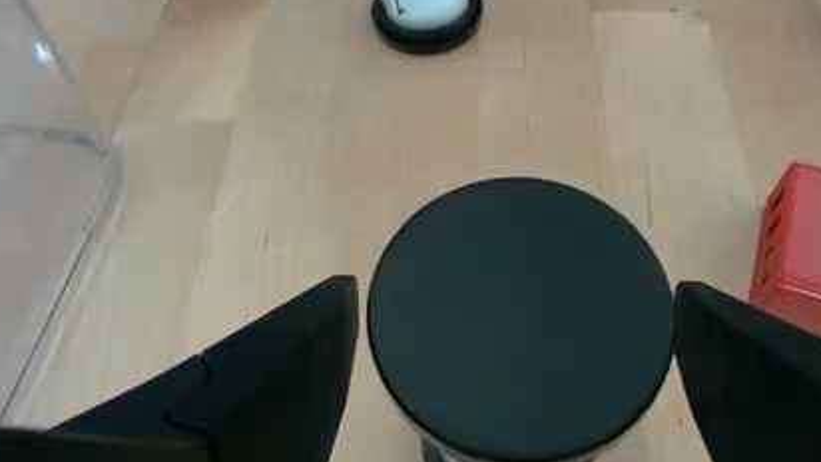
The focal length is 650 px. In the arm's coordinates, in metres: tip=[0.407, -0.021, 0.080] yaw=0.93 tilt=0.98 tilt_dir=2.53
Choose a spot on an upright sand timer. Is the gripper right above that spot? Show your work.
Upright sand timer: at (521, 335)
Spot straight below the gripper: (511, 306)
Error right in the image ≈ 0.001 m
Error up in the image ≈ -0.008 m
Image right, in the arm's axes = (cos(yaw), sin(yaw)) = (cos(0.93), sin(0.93)) = (0.598, 0.802)
Image up, in the arm's axes = (-sin(yaw), cos(yaw)) = (-0.802, 0.598)
Move = error right × image right + error up × image up = 0.001 × (0.598, 0.802) + (-0.008) × (-0.802, 0.598) = (0.007, -0.004) m
New position = tip + move = (0.407, -0.021) + (0.007, -0.004) = (0.414, -0.025) m
Distance to move = √(0.007² + (-0.004)²) = 0.008 m
Lined up (within 0.02 m)? 0.008 < 0.02, so yes
